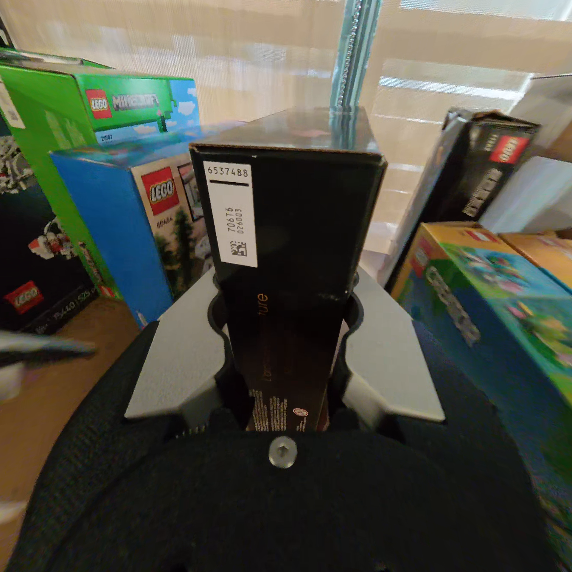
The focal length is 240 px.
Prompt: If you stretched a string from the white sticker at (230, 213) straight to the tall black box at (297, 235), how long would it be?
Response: 2.4 centimetres

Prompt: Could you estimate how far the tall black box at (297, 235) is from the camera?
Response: 8.3 centimetres

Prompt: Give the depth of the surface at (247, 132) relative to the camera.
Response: 8.6 centimetres

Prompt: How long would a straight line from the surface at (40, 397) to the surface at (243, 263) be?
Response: 31.6 centimetres

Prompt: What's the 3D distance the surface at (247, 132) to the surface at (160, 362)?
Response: 8.3 centimetres

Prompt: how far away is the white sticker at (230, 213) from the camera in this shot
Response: 8.3 centimetres

